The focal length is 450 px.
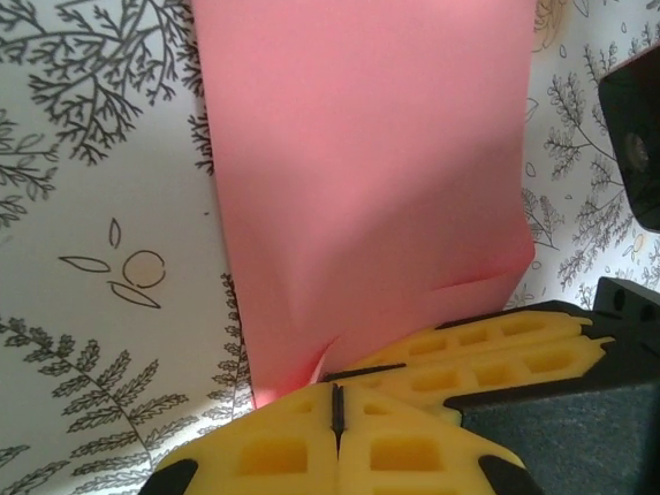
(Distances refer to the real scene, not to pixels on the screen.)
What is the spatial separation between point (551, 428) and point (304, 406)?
4.4 centimetres

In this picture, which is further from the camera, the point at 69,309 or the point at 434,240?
the point at 434,240

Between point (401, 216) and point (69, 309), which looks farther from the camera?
point (401, 216)

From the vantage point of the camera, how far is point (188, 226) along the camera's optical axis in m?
0.08

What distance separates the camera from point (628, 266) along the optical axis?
21.1cm

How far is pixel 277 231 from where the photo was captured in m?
0.10

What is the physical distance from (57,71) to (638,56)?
116 millimetres

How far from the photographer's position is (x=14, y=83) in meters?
0.06

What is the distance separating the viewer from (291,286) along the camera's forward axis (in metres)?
0.10

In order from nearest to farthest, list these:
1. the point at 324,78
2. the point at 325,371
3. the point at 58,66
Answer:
the point at 58,66 → the point at 324,78 → the point at 325,371

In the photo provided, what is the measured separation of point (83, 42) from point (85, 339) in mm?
49

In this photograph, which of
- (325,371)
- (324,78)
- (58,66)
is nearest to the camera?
(58,66)

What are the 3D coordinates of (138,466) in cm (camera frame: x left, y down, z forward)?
(3.9, 4.5, 9.1)

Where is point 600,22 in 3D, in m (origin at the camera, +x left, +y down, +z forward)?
(-0.089, -0.074, 0.145)

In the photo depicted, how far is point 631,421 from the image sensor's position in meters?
0.08

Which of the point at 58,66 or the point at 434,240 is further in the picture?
the point at 434,240

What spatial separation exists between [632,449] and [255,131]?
9.0 centimetres

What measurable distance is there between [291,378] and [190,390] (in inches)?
0.96

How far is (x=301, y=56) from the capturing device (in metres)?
0.09

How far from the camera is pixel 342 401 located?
0.269 ft

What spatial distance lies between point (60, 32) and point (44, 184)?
0.02 meters

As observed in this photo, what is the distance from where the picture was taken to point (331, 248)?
104mm

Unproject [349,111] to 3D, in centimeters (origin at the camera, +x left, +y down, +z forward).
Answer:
(-0.4, -3.0, 9.7)
